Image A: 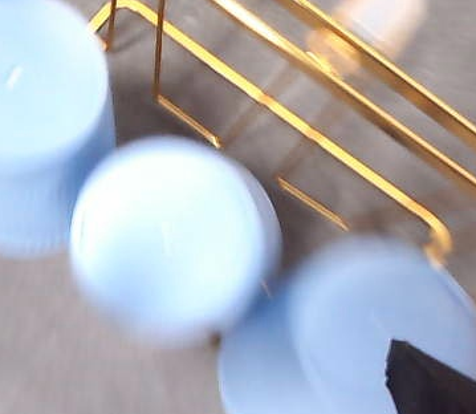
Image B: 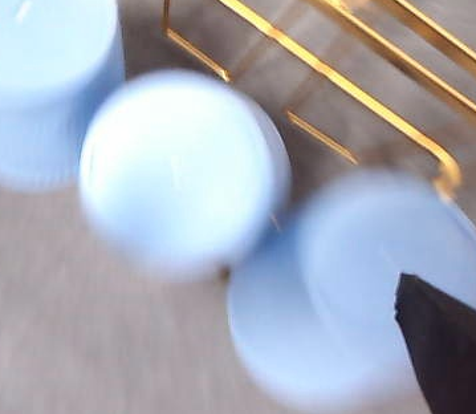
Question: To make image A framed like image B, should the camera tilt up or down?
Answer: down

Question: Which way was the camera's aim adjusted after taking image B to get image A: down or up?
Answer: up

